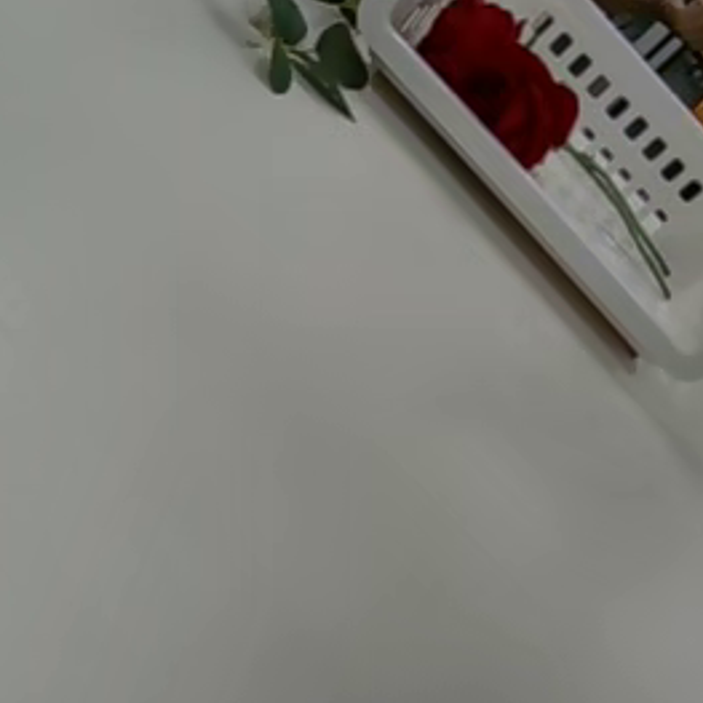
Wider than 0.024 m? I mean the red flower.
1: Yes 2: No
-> 1
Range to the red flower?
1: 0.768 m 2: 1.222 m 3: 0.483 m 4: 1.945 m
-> 1
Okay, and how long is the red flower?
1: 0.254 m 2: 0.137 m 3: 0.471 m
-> 2
